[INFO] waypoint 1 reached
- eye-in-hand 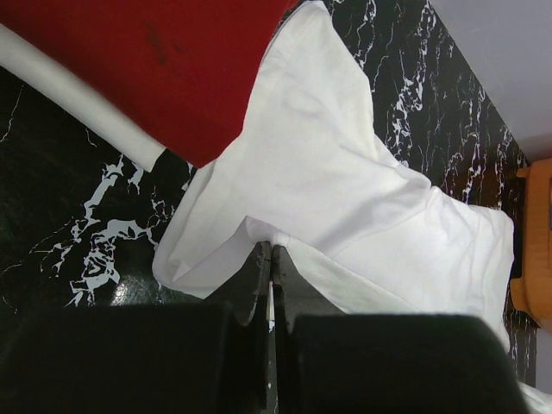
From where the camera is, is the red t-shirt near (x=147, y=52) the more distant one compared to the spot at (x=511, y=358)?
No.
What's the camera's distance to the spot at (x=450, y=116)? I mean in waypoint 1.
I'd say 0.562 meters.
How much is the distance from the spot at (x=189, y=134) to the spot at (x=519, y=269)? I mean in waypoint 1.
Best guess: 0.729 meters.
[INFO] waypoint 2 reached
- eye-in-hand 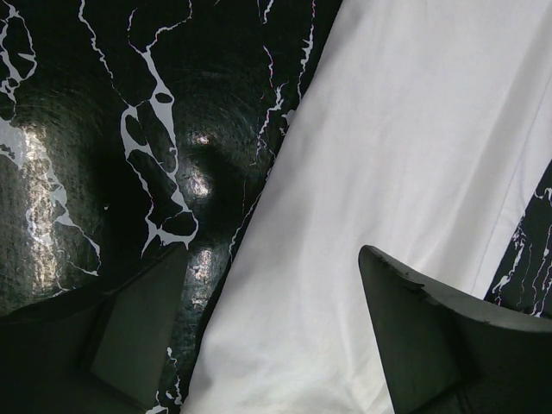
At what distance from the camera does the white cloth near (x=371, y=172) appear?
It's roughly 0.207 meters from the lens.
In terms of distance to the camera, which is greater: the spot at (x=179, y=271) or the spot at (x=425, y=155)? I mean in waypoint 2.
The spot at (x=425, y=155) lies farther out.
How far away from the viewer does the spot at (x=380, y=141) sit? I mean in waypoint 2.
It's about 0.205 meters away.
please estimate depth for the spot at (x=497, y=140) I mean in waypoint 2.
Its depth is about 0.235 meters.
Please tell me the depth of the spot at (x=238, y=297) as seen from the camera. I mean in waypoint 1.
Its depth is about 0.085 meters.
